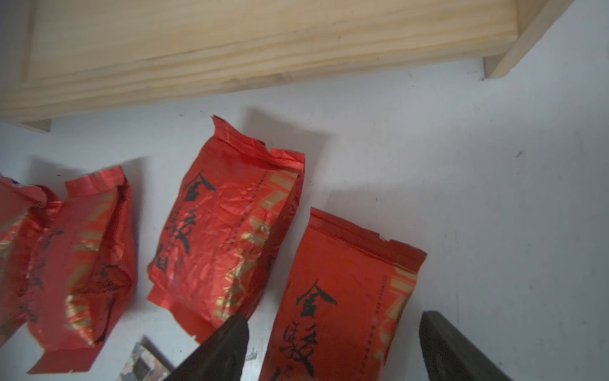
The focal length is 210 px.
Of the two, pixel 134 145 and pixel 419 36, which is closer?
pixel 419 36

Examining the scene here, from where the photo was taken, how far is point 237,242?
92 millimetres

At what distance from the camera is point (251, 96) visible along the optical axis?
130 mm

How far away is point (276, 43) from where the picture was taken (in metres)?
0.109

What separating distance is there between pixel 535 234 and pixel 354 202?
8.3cm

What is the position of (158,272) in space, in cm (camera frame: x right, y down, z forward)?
(-7.5, 3.2, 9.9)

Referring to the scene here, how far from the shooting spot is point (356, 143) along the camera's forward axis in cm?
11.6

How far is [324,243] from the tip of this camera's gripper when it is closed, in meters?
0.031

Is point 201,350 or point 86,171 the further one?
point 86,171

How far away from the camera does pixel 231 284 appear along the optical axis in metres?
0.091

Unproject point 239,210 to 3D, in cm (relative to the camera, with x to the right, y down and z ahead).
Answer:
(-3.5, 0.5, 9.5)

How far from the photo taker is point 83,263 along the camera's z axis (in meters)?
0.109

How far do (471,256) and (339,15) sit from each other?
126mm

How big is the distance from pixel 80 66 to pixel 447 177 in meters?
0.226

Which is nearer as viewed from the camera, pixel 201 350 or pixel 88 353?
pixel 201 350

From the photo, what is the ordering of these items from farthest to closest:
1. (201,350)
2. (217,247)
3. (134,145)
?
(134,145)
(217,247)
(201,350)

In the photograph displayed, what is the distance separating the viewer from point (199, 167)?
103mm

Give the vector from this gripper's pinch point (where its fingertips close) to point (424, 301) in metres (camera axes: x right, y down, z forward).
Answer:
(0.051, -0.004, 0.008)

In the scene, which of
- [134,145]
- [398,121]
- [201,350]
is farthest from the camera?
[134,145]

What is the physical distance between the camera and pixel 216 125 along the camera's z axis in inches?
4.22

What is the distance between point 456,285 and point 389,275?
0.125ft

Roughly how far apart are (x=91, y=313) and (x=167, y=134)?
0.324ft

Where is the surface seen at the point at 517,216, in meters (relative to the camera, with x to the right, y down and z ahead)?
(0.094, 0.008, 0.100)

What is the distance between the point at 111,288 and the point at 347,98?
0.161 metres

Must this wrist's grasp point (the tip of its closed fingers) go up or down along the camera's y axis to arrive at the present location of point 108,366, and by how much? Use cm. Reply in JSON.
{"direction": "down", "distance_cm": 4.2}

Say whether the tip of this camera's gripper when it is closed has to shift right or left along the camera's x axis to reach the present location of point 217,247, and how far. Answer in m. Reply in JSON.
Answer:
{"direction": "left", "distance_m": 0.044}

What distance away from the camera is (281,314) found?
0.095 m
